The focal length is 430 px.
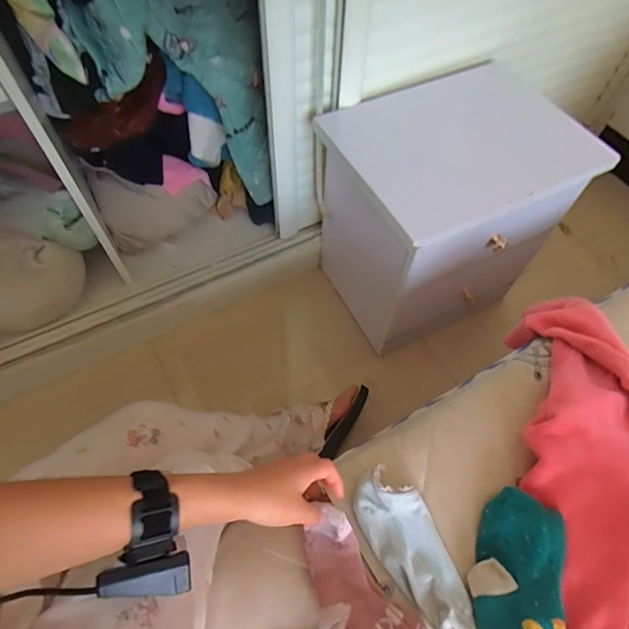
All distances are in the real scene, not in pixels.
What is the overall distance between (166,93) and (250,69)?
0.662ft

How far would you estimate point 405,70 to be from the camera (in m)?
0.858

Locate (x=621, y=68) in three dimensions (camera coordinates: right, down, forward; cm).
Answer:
(84.2, -67.4, 120.0)

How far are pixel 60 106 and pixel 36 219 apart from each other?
0.221 meters

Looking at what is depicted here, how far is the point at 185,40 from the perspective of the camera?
84.3 centimetres

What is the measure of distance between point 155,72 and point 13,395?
0.770 m

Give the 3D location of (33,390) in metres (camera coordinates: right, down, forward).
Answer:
(-0.653, 0.177, 0.996)

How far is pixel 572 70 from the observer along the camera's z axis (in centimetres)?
112.1

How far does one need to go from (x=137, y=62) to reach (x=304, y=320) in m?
0.741

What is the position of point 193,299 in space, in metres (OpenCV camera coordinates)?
(-0.283, -0.035, 1.013)

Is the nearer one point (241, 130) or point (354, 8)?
point (354, 8)

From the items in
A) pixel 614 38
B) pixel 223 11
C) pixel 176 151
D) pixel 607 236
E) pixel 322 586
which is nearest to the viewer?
pixel 322 586

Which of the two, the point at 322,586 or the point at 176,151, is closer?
the point at 322,586

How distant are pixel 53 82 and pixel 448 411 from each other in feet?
2.860

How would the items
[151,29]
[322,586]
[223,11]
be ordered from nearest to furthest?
[322,586] < [151,29] < [223,11]

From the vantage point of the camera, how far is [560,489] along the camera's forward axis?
47.7cm

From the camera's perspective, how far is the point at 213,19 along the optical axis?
87.7 cm

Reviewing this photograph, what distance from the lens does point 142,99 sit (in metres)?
0.885

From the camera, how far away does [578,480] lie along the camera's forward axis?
0.472 m

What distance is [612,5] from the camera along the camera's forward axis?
3.276 ft

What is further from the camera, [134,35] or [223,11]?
[223,11]

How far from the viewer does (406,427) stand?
21.38 inches

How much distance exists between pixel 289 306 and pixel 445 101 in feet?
2.156
